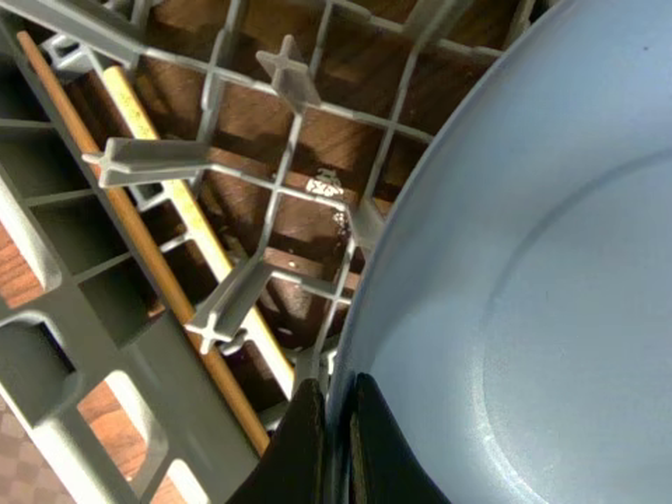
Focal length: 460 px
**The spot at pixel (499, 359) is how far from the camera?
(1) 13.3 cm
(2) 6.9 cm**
1

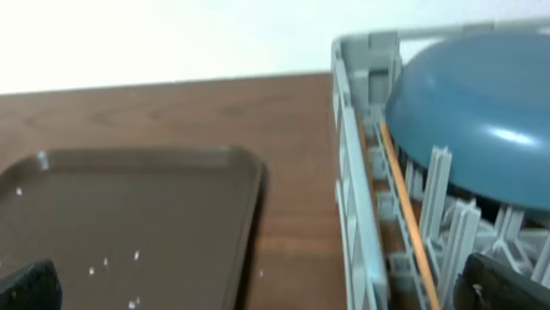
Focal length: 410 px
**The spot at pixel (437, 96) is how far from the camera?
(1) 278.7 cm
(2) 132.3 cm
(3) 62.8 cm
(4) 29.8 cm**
4

